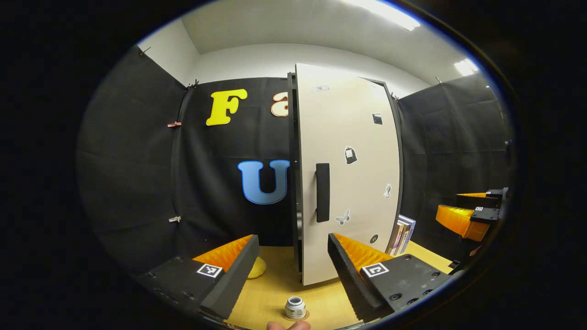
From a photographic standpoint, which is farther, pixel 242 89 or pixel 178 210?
pixel 242 89

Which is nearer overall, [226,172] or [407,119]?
[226,172]

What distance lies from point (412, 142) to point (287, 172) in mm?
1275

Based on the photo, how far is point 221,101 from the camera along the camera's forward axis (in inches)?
33.72

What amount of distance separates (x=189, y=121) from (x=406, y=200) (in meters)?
2.059

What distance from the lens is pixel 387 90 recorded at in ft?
1.322

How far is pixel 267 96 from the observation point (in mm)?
909

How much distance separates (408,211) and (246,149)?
5.351 feet

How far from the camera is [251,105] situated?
88.8cm

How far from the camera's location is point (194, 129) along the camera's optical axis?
0.823 m

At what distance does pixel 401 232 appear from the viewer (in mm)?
495

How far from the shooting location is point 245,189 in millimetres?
854

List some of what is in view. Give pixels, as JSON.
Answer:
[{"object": "handle", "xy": [322, 192]}, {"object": "bottle", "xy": [295, 307]}, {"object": "wooden tabletop", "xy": [275, 288]}]

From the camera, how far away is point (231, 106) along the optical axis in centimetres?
86.5

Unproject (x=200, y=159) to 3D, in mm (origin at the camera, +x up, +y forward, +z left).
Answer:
(54, 814, 589)

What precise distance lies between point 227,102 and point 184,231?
107.2 cm

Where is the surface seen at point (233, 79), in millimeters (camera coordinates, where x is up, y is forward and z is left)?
(761, 878, 446)
